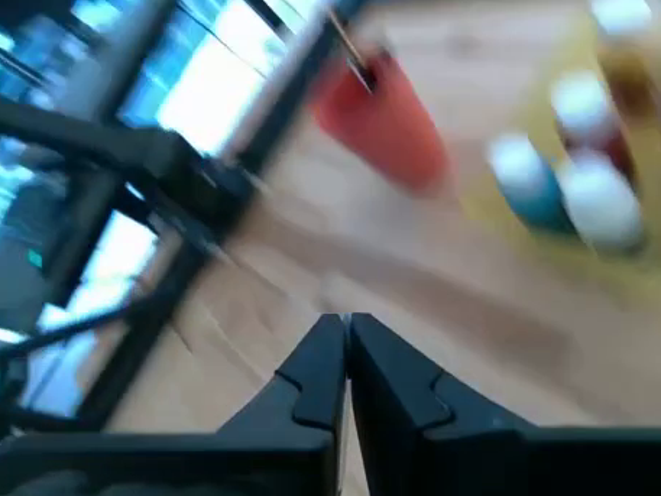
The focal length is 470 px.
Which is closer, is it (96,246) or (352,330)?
(352,330)

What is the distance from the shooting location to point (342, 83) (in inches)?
16.71

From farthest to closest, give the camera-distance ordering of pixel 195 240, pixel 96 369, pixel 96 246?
pixel 96 246 → pixel 96 369 → pixel 195 240

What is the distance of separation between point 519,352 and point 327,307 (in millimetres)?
190

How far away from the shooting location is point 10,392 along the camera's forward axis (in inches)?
21.88

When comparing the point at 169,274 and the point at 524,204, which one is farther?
the point at 169,274

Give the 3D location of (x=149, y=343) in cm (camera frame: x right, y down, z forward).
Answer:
(-24.8, 13.1, 63.0)

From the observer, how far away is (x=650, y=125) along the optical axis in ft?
1.143

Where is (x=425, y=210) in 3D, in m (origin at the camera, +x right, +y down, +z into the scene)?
(0.088, -0.035, 0.443)

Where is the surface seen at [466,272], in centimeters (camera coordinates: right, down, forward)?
(11.0, 2.0, 38.7)

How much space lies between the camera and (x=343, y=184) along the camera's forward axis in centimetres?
53.3

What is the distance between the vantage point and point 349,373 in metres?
0.086

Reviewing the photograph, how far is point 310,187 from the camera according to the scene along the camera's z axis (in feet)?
1.875

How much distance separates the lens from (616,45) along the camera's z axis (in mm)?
294

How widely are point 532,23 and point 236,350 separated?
1.483ft

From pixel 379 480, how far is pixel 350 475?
325mm

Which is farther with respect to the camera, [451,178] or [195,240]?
[195,240]

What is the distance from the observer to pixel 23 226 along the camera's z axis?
3.523 ft

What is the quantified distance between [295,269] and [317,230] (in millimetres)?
50

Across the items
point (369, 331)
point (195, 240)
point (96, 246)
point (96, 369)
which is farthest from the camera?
point (96, 246)

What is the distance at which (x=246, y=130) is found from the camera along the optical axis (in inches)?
28.84

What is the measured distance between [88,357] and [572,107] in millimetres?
736

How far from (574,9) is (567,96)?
22.1 cm
